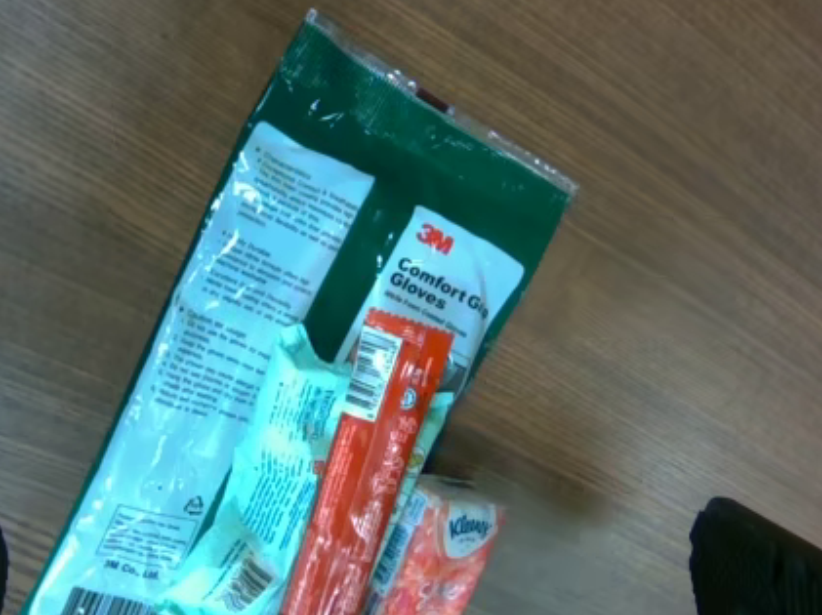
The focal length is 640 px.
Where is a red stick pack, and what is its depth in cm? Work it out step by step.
Position in the image: (403, 346)
Endpoints: (323, 484), (392, 505)
Apparent size = √((392 − 323)² + (505 − 484)²) = 72 px
True size ≈ 2.6 cm
Distance = focal length × true size / apparent size = 640 × 2.6 / 72 = 23.1 cm
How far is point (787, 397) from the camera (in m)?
0.345
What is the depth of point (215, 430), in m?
0.250
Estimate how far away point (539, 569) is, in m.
0.318
